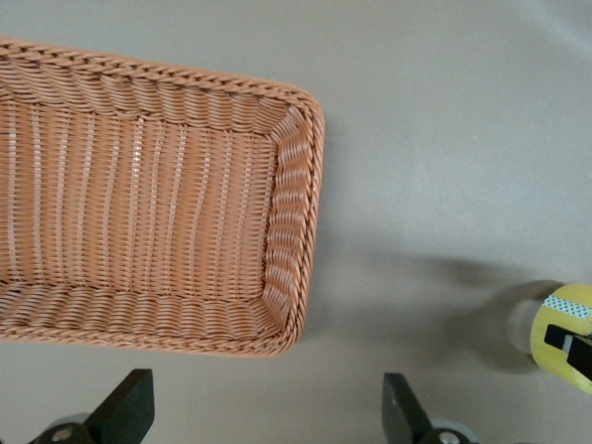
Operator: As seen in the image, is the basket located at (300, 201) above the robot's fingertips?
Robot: Yes.
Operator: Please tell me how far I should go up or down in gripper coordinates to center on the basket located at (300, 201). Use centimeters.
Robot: The up/down move of the end effector in its own frame that lines it up with the basket located at (300, 201) is 8.5 centimeters up.
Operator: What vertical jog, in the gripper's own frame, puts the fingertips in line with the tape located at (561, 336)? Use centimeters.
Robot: The up/down move of the end effector in its own frame that lines it up with the tape located at (561, 336) is 5.6 centimeters down.
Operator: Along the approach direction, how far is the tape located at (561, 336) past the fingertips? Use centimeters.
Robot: The along-axis distance from the fingertips to the tape located at (561, 336) works out to 24.5 centimeters.
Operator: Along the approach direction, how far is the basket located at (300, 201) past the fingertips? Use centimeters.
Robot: The along-axis distance from the fingertips to the basket located at (300, 201) works out to 20.0 centimeters.
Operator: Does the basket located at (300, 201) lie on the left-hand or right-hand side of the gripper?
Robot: Compared with the jaws, the basket located at (300, 201) is off to the right.
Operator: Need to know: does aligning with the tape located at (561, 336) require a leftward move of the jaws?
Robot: No.
